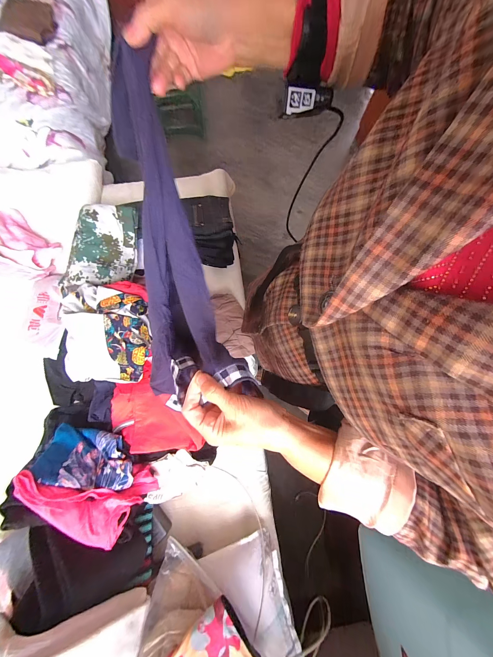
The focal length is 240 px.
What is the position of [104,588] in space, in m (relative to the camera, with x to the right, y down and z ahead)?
(-0.309, 0.569, 0.520)

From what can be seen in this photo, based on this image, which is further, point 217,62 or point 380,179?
point 217,62

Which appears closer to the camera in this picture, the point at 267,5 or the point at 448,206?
the point at 448,206

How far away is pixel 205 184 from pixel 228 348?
0.743m

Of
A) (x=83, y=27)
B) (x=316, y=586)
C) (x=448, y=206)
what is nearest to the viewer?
(x=448, y=206)

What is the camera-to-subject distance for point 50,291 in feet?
2.446

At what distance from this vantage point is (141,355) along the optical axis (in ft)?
2.019

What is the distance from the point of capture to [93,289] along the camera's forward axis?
63.2 centimetres

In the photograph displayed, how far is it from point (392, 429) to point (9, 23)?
5.952ft

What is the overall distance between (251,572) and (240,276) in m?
0.934

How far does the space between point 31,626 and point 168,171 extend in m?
0.799

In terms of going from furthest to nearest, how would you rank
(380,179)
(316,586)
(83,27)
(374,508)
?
1. (83,27)
2. (316,586)
3. (374,508)
4. (380,179)

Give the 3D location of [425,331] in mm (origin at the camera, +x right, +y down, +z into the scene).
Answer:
(110, 2, 147)

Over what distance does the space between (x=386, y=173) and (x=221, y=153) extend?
1697 mm

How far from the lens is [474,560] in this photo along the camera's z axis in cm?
20.9

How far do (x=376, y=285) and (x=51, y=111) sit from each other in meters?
1.432

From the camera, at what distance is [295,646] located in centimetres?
56.1

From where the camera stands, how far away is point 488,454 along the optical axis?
12.7cm

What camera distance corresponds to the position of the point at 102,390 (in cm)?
67.6

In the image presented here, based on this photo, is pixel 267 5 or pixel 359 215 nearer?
pixel 359 215

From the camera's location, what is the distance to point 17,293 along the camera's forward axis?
31.00 inches

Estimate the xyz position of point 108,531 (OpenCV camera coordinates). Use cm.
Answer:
(-30.3, 44.5, 52.4)

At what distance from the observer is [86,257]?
69.6cm
